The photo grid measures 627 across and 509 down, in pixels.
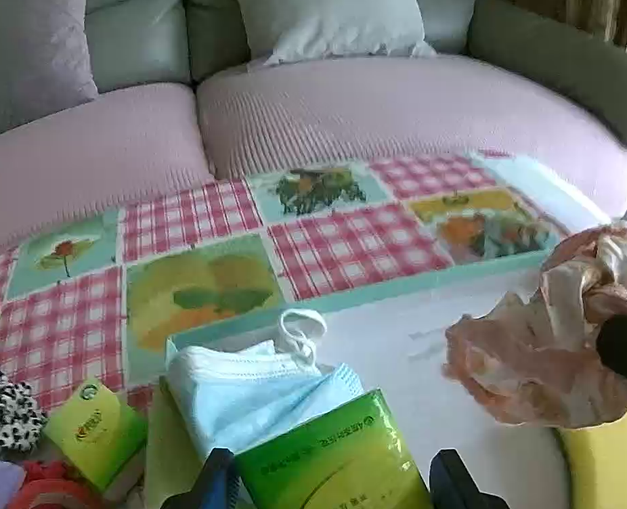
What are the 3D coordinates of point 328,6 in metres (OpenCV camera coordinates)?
(0.024, -0.510, 0.736)

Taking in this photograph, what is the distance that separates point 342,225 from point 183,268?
5.24 inches

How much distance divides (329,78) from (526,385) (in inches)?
25.92

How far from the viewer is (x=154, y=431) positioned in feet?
0.548

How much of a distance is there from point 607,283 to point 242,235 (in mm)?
275

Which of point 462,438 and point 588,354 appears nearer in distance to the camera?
point 588,354

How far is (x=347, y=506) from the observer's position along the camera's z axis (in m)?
0.092

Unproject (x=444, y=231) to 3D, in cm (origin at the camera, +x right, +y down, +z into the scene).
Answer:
(10.9, -2.3, 34.0)

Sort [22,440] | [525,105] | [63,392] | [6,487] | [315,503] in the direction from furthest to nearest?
[525,105], [63,392], [22,440], [6,487], [315,503]

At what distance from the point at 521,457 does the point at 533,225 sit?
231 millimetres

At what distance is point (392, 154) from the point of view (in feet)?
1.597

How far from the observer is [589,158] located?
1.980 ft

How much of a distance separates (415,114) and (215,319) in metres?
0.432

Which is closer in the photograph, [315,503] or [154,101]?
[315,503]

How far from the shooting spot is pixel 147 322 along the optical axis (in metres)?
0.271

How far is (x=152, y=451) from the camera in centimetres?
16.2

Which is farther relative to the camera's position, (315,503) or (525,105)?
(525,105)

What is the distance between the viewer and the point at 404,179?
0.404 m

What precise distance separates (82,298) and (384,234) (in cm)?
24.8

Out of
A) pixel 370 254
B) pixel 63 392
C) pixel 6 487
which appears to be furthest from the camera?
pixel 370 254

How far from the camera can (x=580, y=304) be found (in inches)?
4.60

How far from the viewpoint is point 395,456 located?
10.1 cm

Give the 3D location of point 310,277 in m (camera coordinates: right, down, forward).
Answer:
(-0.002, 0.017, 0.301)
